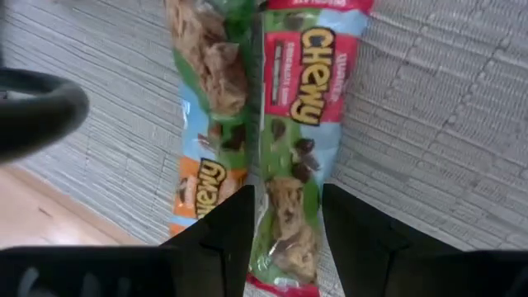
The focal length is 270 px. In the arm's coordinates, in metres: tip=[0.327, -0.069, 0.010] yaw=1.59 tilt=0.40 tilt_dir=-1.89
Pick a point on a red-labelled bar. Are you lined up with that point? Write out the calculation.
Red-labelled bar: at (288, 205)
Going straight down, the gripper lands at: (290, 197)
Gap right in the picture ≈ 0.000 m
Gap up in the picture ≈ -0.003 m
Picture right, in the arm's axes = (cos(yaw), sin(yaw)) = (cos(1.59), sin(1.59)) = (-0.019, 1.000)
Picture up, in the arm's axes = (-sin(yaw), cos(yaw)) = (-1.000, -0.019)
Move = gap right × picture right + gap up × picture up = 0.000 × (-0.019, 1.000) + (-0.003) × (-1.000, -0.019) = (0.003, 0.000) m
New position = tip + move = (0.327, -0.069) + (0.003, 0.000) = (0.330, -0.069) m
Distance to move = √(0.003² + 0.000²) = 0.003 m
Lined up (within 0.02 m)? 0.003 < 0.02, so yes
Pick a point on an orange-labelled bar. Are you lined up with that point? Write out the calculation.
Orange-labelled bar: at (205, 124)
Going straight down, the gripper lands at: (290, 197)
Gap right in the picture ≈ -0.037 m
Gap up in the picture ≈ 0.029 m
Picture right, in the arm's axes = (cos(yaw), sin(yaw)) = (cos(1.59), sin(1.59)) = (-0.019, 1.000)
Picture up, in the arm's axes = (-sin(yaw), cos(yaw)) = (-1.000, -0.019)
Move = gap right × picture right + gap up × picture up = -0.037 × (-0.019, 1.000) + 0.029 × (-1.000, -0.019) = (-0.028, -0.038) m
New position = tip + move = (0.327, -0.069) + (-0.028, -0.038) = (0.299, -0.107) m
Distance to move = √((-0.028)² + (-0.038)²) = 0.047 m
Lined up (within 0.02 m)? 0.047 ≥ 0.02, so no
